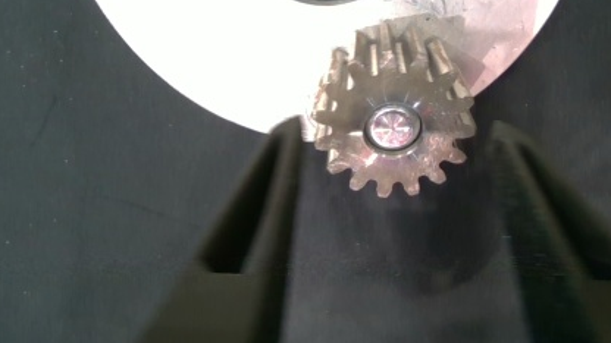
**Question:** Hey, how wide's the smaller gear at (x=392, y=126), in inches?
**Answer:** Around 1.4 in, I'd say.

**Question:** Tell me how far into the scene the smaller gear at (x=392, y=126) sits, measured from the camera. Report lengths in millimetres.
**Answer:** Approximately 111 mm.

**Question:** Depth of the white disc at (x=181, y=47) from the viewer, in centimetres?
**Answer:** Its depth is about 14.1 cm.

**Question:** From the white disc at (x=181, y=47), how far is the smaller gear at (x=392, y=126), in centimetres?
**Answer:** I'd say 7.2 cm.

